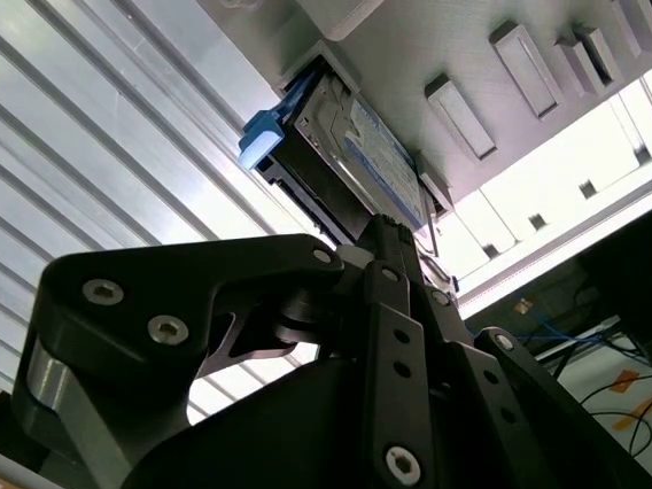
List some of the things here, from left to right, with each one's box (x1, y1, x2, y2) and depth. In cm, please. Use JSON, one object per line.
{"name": "hard drive", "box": [258, 70, 453, 287], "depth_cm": 17.1}
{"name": "gray slotted fixture", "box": [426, 76, 495, 160], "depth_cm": 28.6}
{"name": "gray slotted fixture", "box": [490, 21, 564, 119], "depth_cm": 25.8}
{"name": "gray slotted fixture", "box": [558, 26, 622, 95], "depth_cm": 25.9}

